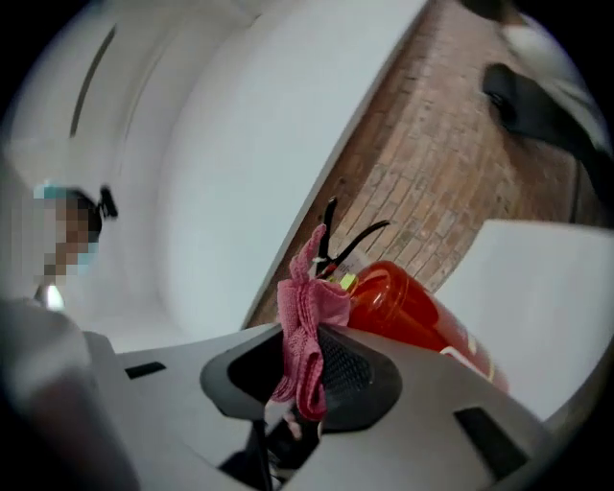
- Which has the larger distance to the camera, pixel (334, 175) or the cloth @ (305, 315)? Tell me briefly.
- Ranking pixel (334, 175) and the cloth @ (305, 315) by depth, the farther comes out as pixel (334, 175).
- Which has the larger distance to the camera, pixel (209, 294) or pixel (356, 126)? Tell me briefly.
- Ranking pixel (209, 294) and pixel (356, 126) by depth, the farther comes out as pixel (209, 294).
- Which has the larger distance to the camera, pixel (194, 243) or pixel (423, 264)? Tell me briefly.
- Ranking pixel (194, 243) and pixel (423, 264) by depth, the farther comes out as pixel (194, 243).
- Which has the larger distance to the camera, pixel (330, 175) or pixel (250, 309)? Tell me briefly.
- Ranking pixel (330, 175) and pixel (250, 309) by depth, the farther comes out as pixel (250, 309).
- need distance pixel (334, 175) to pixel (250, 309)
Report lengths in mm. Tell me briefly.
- The estimated distance from pixel (250, 309) to pixel (334, 175) is 853 millimeters.
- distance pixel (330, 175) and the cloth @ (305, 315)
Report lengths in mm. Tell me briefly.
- From pixel (330, 175) to the cloth @ (305, 315) it is 658 millimeters.
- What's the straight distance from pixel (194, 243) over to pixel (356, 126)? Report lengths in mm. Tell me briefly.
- The actual distance between pixel (194, 243) and pixel (356, 126) is close to 1251 millimeters.
